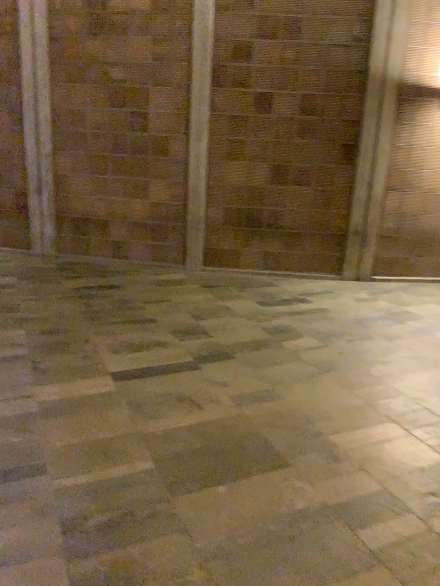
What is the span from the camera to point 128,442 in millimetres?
2428

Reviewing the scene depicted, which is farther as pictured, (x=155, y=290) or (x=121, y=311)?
(x=155, y=290)

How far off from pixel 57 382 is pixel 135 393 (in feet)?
1.66

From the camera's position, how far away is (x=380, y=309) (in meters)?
4.73

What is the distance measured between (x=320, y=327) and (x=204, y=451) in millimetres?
2068

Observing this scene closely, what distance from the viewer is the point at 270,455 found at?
2.37m

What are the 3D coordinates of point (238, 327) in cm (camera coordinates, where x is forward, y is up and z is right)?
(409, -34, 16)

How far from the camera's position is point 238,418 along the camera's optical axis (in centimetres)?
269

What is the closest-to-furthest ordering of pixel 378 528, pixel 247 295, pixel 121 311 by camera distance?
pixel 378 528 < pixel 121 311 < pixel 247 295

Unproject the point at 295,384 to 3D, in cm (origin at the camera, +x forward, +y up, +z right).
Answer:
(312, -63, 49)

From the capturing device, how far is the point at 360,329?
13.6 feet

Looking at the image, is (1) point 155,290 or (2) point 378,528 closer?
(2) point 378,528

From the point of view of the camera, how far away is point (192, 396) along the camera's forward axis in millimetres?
2928

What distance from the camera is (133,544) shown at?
1797 millimetres

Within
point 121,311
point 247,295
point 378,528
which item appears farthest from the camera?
point 247,295

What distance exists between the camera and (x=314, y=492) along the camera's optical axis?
6.96ft

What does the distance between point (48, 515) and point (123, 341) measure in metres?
1.85

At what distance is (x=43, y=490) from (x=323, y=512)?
3.84 ft

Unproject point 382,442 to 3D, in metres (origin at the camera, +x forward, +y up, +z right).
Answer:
(2.52, -0.80, 0.84)

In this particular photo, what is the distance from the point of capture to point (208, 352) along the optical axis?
3.58 meters

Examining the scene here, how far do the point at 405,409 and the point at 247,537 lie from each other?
1.42 meters

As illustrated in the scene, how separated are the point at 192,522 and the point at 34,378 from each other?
1.59m
